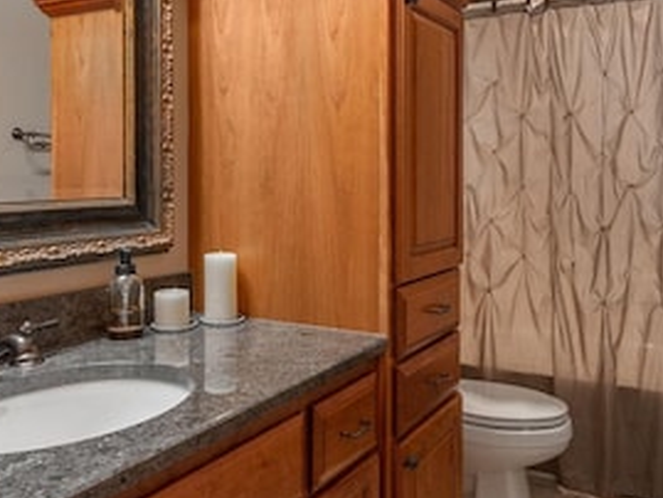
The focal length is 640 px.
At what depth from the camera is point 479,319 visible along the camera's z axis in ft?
8.71

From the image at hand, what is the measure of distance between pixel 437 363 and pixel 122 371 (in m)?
0.77

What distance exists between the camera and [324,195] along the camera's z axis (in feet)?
4.82

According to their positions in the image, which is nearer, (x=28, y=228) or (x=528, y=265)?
(x=28, y=228)

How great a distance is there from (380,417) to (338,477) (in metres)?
0.20

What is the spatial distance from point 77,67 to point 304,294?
70 cm

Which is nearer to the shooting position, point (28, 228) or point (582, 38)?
point (28, 228)

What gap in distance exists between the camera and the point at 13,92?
4.20ft

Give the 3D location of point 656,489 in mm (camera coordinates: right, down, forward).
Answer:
(1252, 908, 2385)

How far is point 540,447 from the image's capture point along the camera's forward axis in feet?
6.84

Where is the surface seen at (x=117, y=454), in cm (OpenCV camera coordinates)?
(-26, 25, 84)

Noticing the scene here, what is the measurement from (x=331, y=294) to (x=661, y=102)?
62.4 inches

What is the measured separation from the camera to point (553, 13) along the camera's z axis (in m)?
2.40

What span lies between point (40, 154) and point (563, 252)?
1902 millimetres

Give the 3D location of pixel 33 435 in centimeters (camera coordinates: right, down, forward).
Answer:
(-49, 30, 115)

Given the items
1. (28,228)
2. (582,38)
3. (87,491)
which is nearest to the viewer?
(87,491)

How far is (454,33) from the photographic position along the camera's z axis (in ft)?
5.46

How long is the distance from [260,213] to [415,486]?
75 cm

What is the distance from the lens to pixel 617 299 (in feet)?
7.81

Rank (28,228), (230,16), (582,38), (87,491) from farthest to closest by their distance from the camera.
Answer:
(582,38) > (230,16) > (28,228) > (87,491)

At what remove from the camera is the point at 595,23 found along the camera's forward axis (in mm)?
2321

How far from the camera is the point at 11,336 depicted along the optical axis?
4.04 feet

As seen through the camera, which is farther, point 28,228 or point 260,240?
point 260,240
